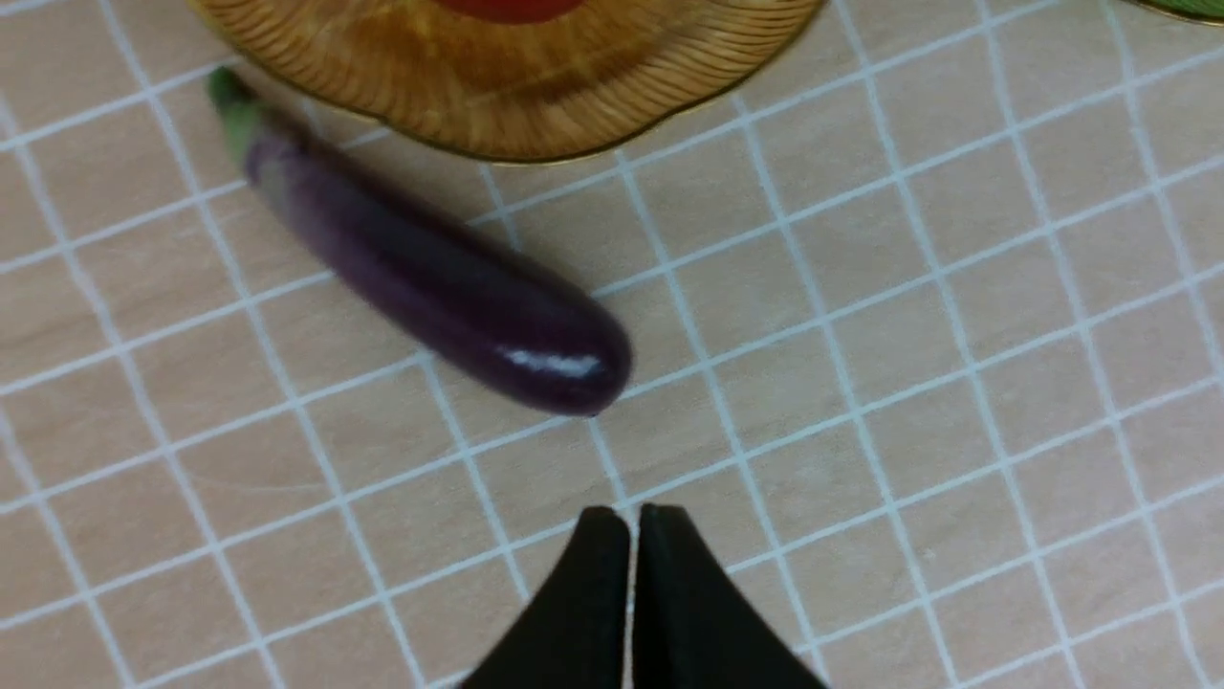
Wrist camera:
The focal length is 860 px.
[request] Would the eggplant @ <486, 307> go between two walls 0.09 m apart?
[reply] yes
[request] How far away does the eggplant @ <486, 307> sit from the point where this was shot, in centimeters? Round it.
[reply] Maybe 27 cm.
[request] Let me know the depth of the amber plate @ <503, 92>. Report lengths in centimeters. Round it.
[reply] Looks like 30 cm.
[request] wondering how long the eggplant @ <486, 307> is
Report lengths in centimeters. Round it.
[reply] I'd guess 15 cm.
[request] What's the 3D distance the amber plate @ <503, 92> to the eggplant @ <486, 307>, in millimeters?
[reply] That's roughly 79 mm.
